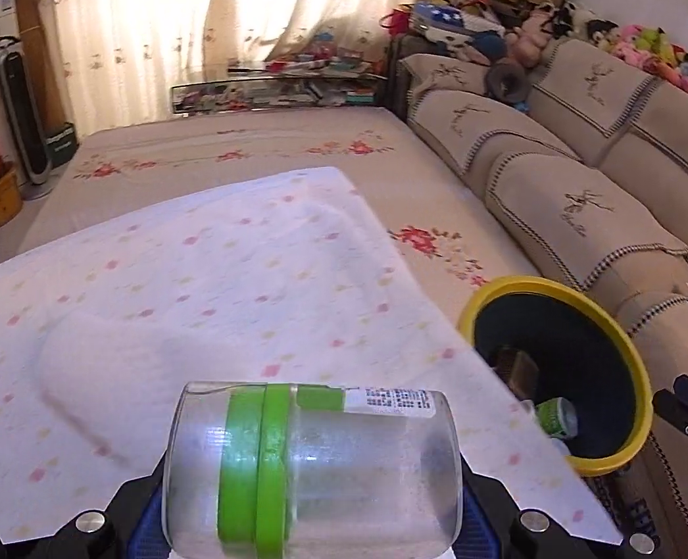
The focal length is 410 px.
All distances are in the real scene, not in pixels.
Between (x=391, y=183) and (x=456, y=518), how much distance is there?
5.193 feet

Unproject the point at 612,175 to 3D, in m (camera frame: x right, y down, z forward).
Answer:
(1.145, -0.488, 1.419)

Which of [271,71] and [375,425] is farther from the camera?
[271,71]

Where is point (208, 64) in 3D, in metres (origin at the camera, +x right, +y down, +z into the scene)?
(-0.840, -1.456, 2.298)

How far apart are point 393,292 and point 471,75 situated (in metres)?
2.009

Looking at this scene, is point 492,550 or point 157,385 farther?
point 157,385

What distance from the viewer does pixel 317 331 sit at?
0.278 meters

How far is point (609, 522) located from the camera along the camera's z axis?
0.614ft

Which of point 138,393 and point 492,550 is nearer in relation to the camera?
point 492,550

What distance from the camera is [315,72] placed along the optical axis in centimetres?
221.3

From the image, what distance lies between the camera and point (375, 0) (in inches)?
88.30

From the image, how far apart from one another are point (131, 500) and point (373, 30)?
9.553 feet

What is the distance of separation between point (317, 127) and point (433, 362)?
6.346 ft

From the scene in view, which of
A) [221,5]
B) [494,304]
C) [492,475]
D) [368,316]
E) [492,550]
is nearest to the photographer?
[492,550]

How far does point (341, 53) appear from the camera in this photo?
2350 millimetres

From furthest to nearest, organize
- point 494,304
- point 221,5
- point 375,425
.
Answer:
point 221,5
point 494,304
point 375,425

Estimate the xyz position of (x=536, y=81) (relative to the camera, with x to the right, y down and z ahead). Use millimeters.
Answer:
(1045, -1098, 1827)

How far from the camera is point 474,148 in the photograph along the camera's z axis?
59.33 inches

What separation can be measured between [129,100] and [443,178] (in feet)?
6.564

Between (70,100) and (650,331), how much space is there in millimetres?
3071

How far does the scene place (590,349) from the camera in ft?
1.377

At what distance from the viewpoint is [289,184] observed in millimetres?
381

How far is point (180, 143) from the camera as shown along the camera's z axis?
180.0cm
